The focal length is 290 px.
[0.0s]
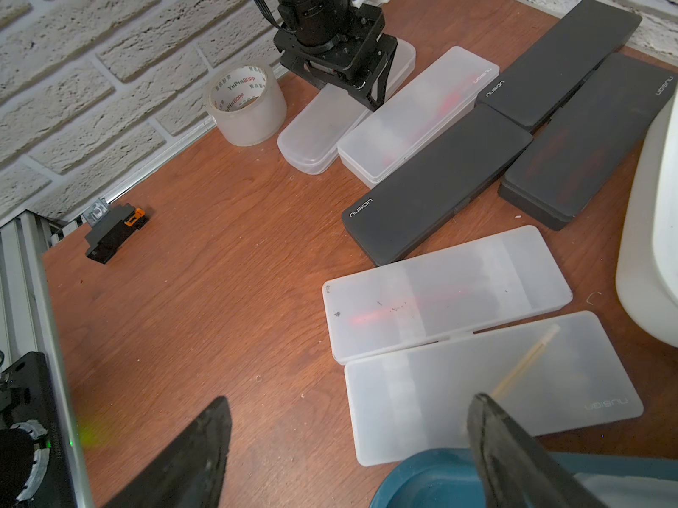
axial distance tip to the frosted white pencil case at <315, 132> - 30.6 centimetres
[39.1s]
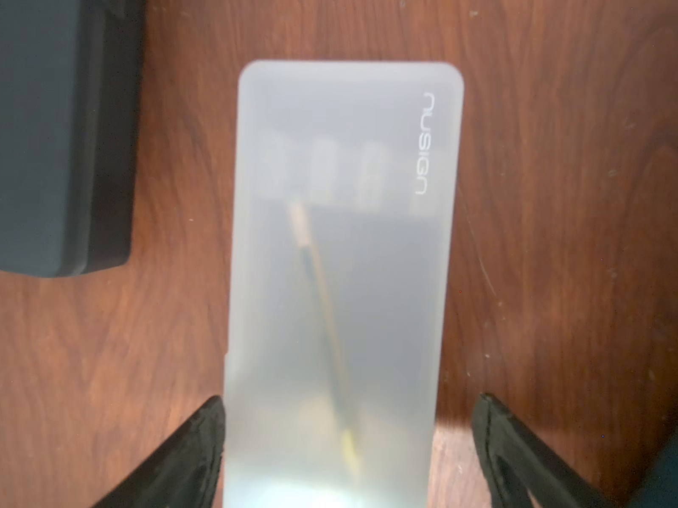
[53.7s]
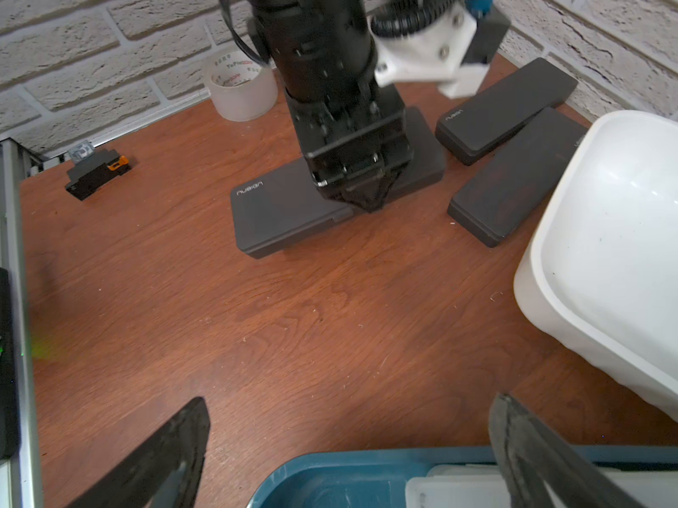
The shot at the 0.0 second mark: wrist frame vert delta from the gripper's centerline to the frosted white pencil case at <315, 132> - 5.2 centimetres up
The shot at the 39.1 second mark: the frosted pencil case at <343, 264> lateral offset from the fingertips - 0.5 centimetres left
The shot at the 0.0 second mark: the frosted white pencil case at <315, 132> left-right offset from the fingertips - 4.7 centimetres left
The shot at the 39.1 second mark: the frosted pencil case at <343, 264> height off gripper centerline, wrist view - 3.5 centimetres up
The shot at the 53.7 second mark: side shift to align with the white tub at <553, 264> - 20.7 centimetres right
